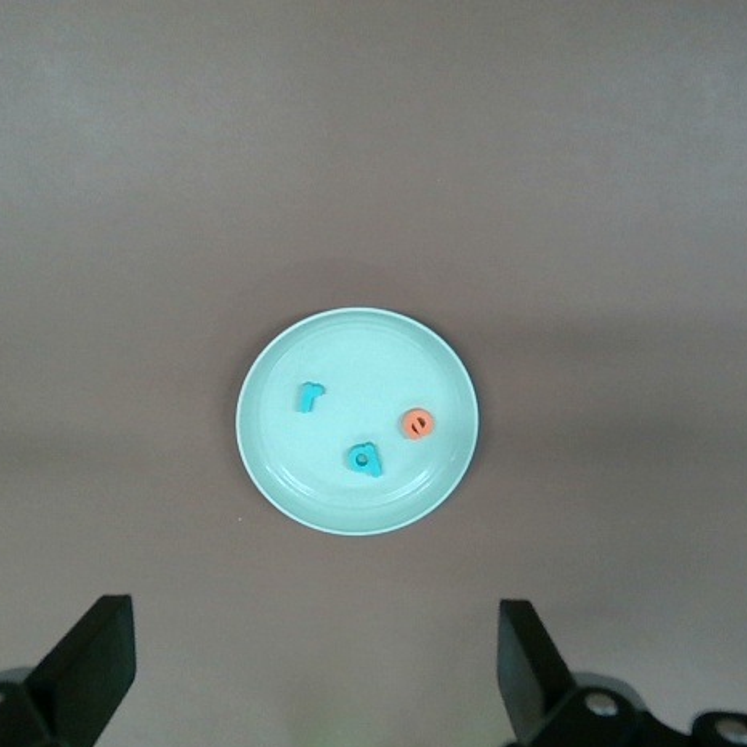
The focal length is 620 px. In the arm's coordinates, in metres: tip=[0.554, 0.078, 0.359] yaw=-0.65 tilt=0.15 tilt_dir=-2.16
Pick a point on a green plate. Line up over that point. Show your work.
Green plate: pixel (326, 353)
Going straight down, the gripper lands at: (341, 344)
Gap right in the image ≈ -0.013 m
Gap up in the image ≈ -0.007 m
Image right, in the arm's axes = (cos(yaw), sin(yaw)) = (cos(-0.65), sin(-0.65)) = (0.796, -0.605)
Image up, in the arm's axes = (-sin(yaw), cos(yaw)) = (0.605, 0.796)
Move = gap right · image right + gap up · image up = -0.013 · (0.796, -0.605) + (-0.007) · (0.605, 0.796) = (-0.015, 0.002) m
New position = tip + move = (0.554, 0.078) + (-0.015, 0.002) = (0.539, 0.080) m
Distance to move = √((-0.015)² + 0.002²) = 0.015 m
Lined up already (within 0.02 m)? 0.015 < 0.02, so yes
